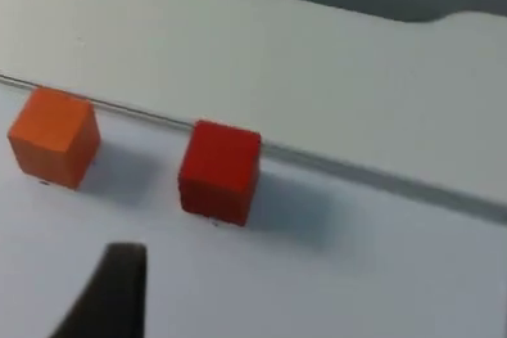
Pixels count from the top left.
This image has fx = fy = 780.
Input: the red cube located at (221, 163), width
Output: about 52 millimeters
Input: the orange cube located at (55, 133), width
Output: about 68 millimeters
Input: For this image, determine the depth of the orange cube located at (55, 133).
Output: about 566 millimeters
Input: How far from the camera would you say the red cube located at (221, 163) is?
Output: about 537 millimeters
